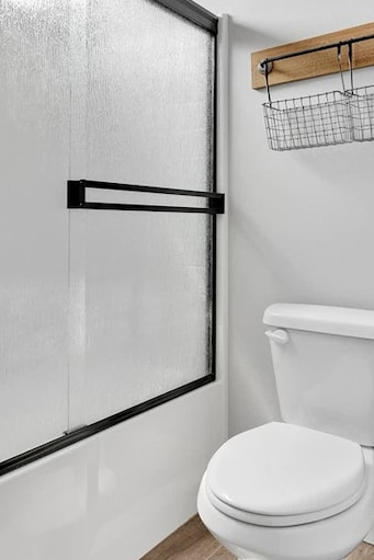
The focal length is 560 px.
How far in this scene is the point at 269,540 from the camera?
1.26 meters

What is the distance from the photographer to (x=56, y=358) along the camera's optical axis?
1474 millimetres

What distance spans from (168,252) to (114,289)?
1.00 ft

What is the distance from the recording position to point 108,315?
64.9 inches

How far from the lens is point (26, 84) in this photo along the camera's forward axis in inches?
51.8

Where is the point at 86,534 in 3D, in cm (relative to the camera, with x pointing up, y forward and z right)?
(-68, 154, -28)

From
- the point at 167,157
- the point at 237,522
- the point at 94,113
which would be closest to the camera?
the point at 237,522

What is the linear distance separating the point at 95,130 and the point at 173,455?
109cm

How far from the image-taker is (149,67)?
5.79ft

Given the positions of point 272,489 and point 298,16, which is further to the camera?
point 298,16

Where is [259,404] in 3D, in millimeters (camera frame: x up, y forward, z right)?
(-450, 2126, 257)

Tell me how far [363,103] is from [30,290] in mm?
1195

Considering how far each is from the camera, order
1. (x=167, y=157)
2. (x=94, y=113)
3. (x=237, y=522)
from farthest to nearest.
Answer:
(x=167, y=157), (x=94, y=113), (x=237, y=522)

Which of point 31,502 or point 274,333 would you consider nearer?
point 31,502

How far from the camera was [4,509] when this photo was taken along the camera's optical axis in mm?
1300

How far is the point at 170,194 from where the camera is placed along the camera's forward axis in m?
1.87

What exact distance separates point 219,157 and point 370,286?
710 millimetres

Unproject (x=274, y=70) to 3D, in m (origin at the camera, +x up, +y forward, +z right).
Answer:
(0.75, 1.97, 0.31)

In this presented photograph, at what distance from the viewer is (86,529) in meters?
1.54

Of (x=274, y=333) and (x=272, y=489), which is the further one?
(x=274, y=333)

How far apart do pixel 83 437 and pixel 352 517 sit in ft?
2.25

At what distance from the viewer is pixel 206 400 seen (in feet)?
6.81

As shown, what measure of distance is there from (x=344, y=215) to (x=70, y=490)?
1189mm
